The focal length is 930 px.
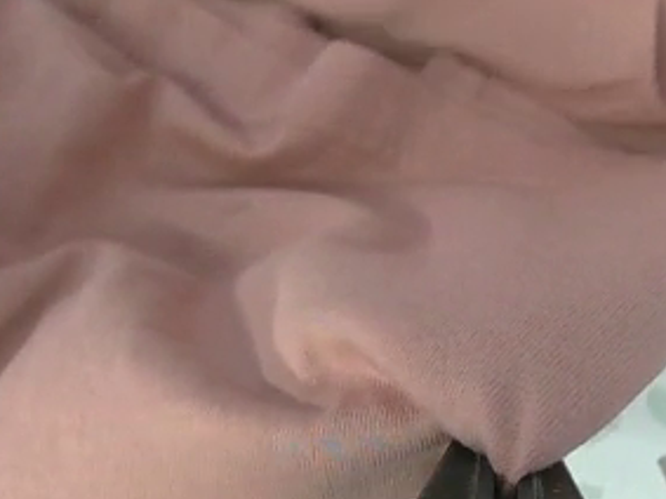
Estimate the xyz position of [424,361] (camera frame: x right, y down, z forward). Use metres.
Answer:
(0.013, 0.016, 0.131)

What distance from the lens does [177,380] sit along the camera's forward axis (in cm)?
15.8

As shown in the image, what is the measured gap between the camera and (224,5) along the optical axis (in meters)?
0.303

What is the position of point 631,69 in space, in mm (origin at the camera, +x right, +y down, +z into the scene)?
(84, -51, 255)

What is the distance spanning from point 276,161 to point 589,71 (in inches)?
3.76

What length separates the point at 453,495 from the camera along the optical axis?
0.109m

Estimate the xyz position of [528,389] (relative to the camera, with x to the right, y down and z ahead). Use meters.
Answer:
(0.027, 0.020, 0.127)

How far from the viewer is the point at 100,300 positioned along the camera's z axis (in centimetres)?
17.9

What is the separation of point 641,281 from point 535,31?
0.431 feet

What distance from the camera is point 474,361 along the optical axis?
0.130 m

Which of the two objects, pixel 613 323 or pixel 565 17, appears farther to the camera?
pixel 565 17

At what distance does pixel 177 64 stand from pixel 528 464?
8.44 inches

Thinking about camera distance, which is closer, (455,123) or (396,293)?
(396,293)

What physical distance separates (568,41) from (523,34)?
0.53 inches

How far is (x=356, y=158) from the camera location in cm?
28.2

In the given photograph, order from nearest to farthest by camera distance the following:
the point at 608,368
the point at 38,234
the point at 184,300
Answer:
the point at 608,368, the point at 184,300, the point at 38,234

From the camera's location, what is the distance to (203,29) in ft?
0.984

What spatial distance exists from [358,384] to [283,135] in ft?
0.505

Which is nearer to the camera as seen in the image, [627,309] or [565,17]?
[627,309]

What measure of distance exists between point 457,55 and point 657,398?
13.2cm

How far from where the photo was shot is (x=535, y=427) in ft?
0.406

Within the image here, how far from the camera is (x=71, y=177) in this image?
0.785 ft

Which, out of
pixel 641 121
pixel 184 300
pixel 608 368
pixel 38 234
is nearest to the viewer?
pixel 608 368
